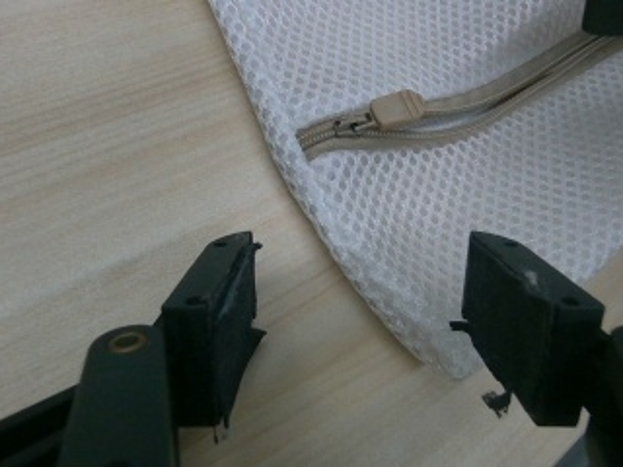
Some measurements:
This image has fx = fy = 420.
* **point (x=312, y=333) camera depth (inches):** 4.5
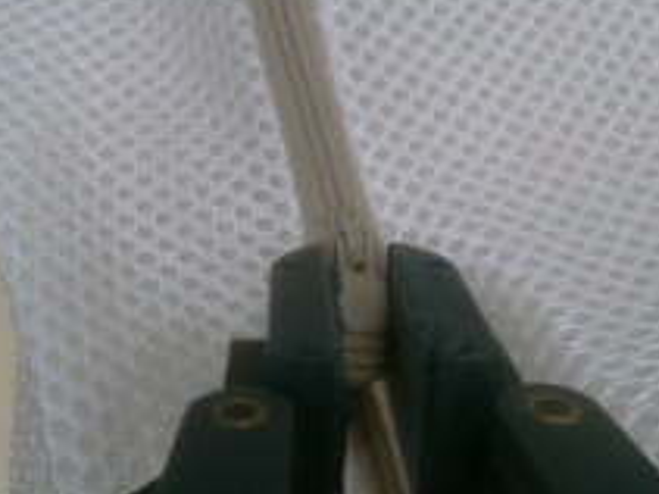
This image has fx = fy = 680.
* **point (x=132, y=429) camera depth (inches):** 3.8
